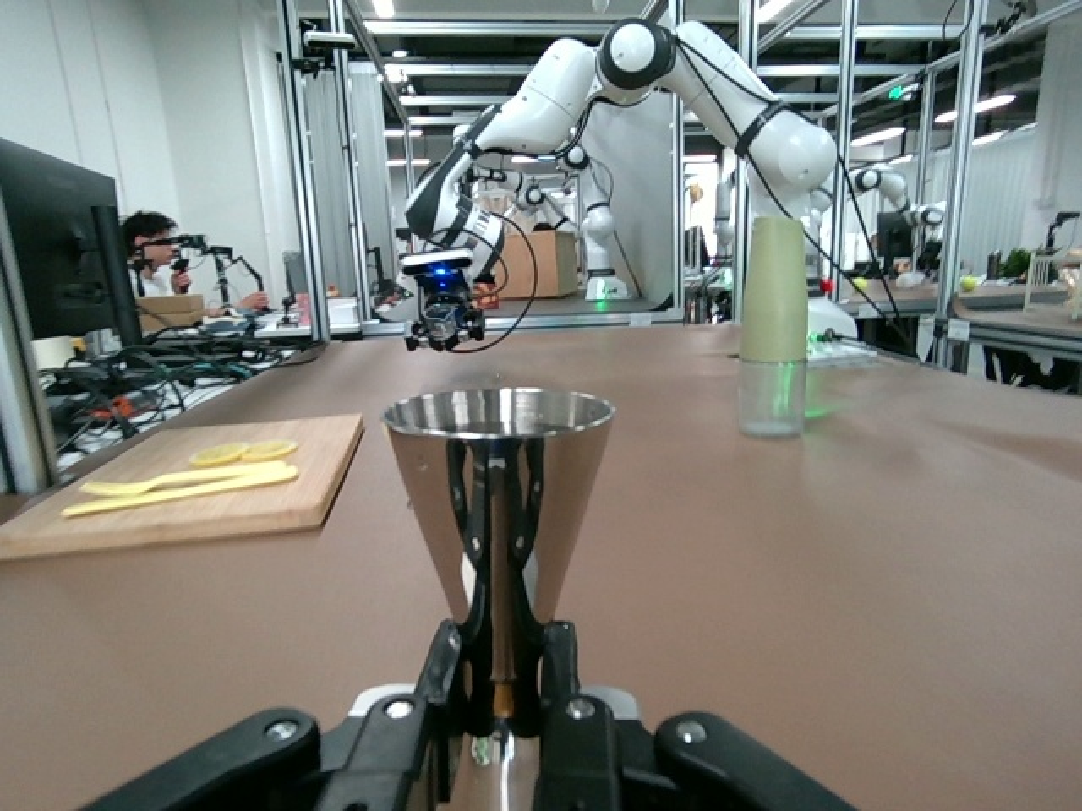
| the bottle at pixel (x=775, y=291) real width | 0.07 m |
